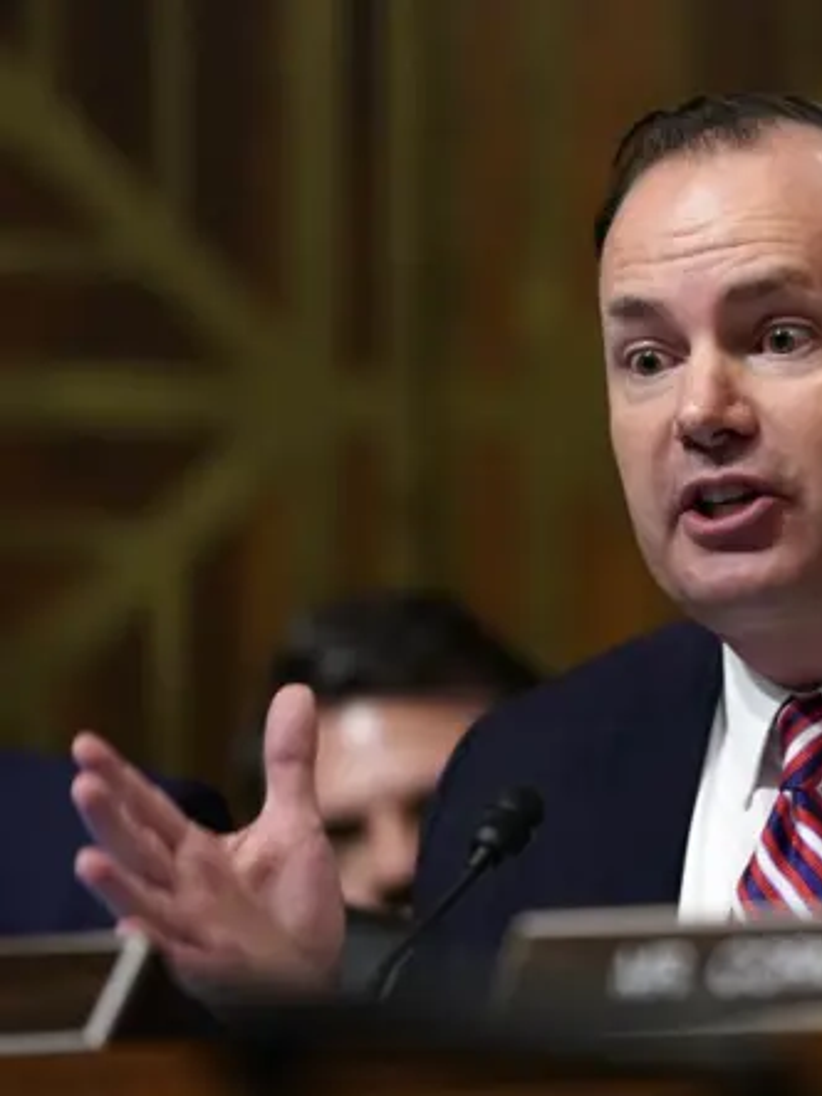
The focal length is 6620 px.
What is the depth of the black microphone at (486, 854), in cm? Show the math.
Edges: (531, 787), (382, 1000)
Physical span across the view ≈ 18.5 cm
Apparent span = √((531 − 382)² + (1000 − 787)²) = 260 px
Depth = focal length × physical span ÷ apparent span = 6620 × 18.5 ÷ 260 = 471.0 cm
